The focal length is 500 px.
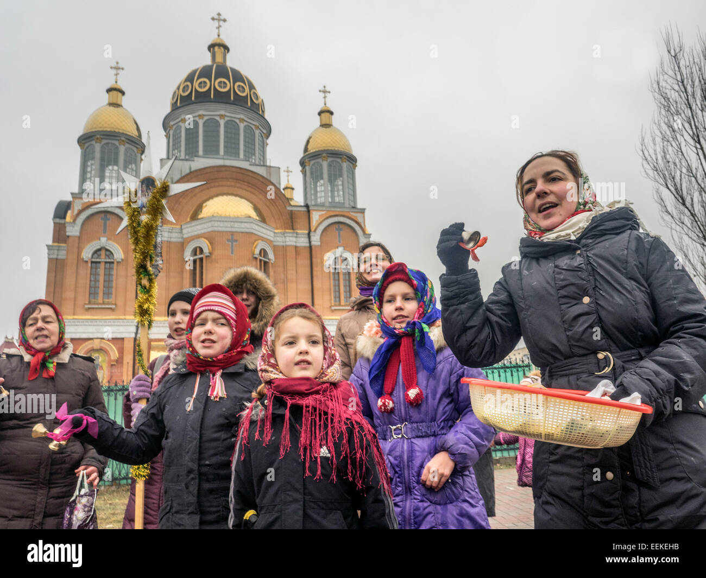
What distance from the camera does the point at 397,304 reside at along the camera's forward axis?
2697mm

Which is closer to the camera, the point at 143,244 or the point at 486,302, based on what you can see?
the point at 486,302

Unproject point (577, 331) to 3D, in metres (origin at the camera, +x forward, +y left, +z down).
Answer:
(1.71, -0.77, 0.15)

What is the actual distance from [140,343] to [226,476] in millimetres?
1555

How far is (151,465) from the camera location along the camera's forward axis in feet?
11.5

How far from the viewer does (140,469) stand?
315cm

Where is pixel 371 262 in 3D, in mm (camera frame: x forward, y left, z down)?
(3822, -140, -204)

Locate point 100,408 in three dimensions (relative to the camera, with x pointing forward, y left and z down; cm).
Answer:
(359, 182, 87)

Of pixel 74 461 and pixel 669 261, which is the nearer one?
pixel 669 261

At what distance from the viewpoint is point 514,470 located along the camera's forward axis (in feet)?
30.7

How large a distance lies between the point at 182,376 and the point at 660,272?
2264 millimetres

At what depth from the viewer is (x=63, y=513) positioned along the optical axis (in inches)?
126

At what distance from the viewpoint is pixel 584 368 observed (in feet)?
5.53

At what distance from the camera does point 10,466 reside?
318cm

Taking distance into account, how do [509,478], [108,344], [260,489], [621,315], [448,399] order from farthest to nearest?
[108,344] > [509,478] > [448,399] > [260,489] > [621,315]

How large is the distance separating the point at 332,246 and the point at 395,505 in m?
23.4

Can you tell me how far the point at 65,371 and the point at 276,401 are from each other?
2.22m

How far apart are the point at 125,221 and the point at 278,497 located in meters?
3.10

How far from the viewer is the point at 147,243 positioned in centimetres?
382

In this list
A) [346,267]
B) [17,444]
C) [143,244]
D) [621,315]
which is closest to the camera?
[621,315]

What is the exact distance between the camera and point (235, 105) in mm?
28375

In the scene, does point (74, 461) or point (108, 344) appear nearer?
point (74, 461)
